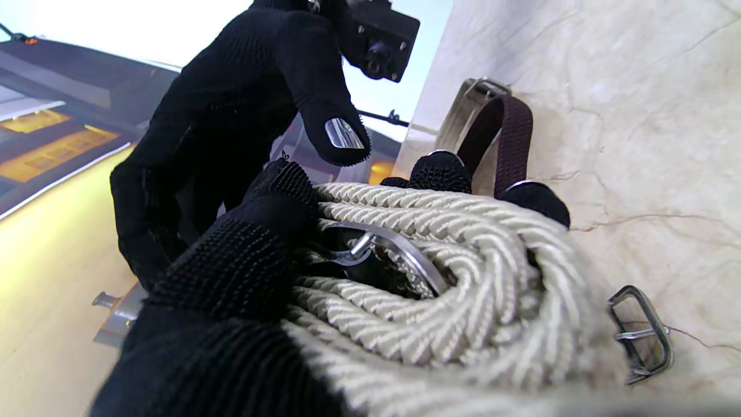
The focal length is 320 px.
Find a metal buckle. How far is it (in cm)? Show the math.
Position in the image: (641, 372)
Endpoints: (630, 285), (652, 375)
Size in pixels = sqrt((652 - 630)^2 + (375 - 285)^2) = 93 px
True size: about 4.3 cm
Distance = focal length * true size / size in pixels = 320 * 4.3 / 93 = 14.8 cm
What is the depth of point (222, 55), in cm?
14.7
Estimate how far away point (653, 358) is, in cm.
14.8
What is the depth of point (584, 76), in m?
0.240
